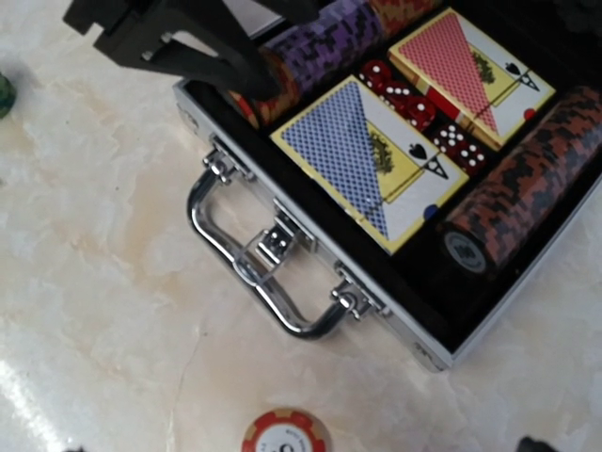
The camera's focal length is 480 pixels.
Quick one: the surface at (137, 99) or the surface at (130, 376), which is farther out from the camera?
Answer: The surface at (137, 99)
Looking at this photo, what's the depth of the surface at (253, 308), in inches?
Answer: Approximately 9.8 inches
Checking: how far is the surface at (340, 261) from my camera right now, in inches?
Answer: Approximately 9.0 inches
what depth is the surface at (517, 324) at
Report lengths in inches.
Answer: Approximately 9.9 inches
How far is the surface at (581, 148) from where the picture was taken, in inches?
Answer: Approximately 9.8 inches
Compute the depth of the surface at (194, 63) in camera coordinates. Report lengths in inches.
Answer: Approximately 8.7 inches
